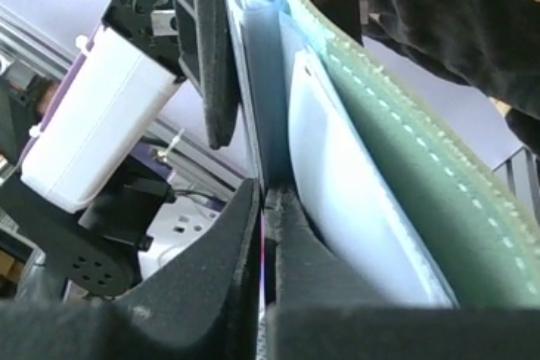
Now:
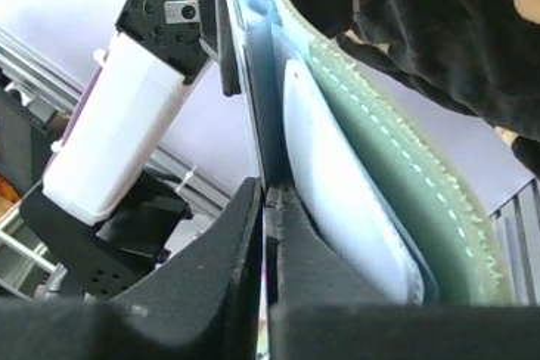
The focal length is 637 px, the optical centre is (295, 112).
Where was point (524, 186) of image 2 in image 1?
[516, 153]
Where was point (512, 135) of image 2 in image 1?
[506, 106]
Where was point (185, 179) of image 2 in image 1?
[172, 143]
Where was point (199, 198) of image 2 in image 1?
[188, 163]
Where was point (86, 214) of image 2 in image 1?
[67, 202]
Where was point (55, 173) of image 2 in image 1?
[33, 160]
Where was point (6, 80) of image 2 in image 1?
out of view
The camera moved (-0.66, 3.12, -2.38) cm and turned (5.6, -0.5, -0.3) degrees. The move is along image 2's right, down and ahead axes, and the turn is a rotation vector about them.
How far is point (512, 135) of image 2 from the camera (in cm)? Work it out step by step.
In image 1: (506, 106)
Lens distortion: small
Corrected for the turn = (506, 106) rotated by (-5.6, 0.5, 0.3) degrees = (513, 170)
Parallax in y = 170 - 135 = 35 px
Pixels from centre = 170 - 112 = 58 px
Depth = (focal length · move down - pixels from centre · move ahead) / parallax = (637 · 3.12 - 58 · (-2.38)) / 35 = (1987.44 - (-138.04)) / 35 = 2125.48 / 35 = 60.7 cm
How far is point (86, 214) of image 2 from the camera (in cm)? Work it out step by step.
In image 1: (67, 202)
Lens distortion: small
Corrected for the turn = (67, 202) rotated by (-5.6, 0.5, 0.3) degrees = (68, 265)
Parallax in y = 265 - 214 = 51 px
Pixels from centre = 265 - 112 = 153 px
Depth = (focal length · move down - pixels from centre · move ahead) / parallax = (637 · 3.12 - 153 · (-2.38)) / 51 = (1987.44 - (-364.14)) / 51 = 2351.58 / 51 = 46.1 cm
